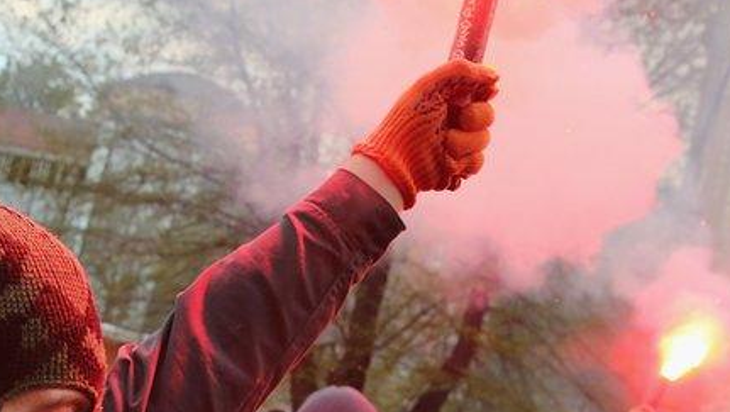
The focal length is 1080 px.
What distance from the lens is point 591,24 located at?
835cm

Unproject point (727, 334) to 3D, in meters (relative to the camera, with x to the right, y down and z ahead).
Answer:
(2.06, 0.74, 6.32)

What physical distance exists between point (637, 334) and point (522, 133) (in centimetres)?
504

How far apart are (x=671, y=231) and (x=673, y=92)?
2139 millimetres

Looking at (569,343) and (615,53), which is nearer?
(615,53)

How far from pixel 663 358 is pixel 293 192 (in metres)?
5.72

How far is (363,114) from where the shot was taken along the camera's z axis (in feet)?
28.9

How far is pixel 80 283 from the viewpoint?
1.23 metres

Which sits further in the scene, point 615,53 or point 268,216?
point 268,216

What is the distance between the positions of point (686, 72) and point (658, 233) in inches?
97.2

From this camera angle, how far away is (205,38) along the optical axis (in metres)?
10.3

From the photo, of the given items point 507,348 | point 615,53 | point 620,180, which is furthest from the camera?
point 507,348

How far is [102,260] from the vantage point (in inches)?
451

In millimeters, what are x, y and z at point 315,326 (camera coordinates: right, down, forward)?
(-78, 189, 1684)

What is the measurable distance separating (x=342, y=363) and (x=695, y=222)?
356 centimetres

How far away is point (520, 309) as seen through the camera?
1082 cm

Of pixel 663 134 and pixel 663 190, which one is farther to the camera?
pixel 663 190

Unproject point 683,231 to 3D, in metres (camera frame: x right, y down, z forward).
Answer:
(2.69, 0.23, 9.42)

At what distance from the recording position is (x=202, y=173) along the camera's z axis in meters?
11.0

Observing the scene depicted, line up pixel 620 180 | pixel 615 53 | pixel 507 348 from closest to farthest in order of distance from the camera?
pixel 620 180
pixel 615 53
pixel 507 348

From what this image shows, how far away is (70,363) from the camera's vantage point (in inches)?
45.7

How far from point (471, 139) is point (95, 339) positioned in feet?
2.57

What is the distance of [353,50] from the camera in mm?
8858
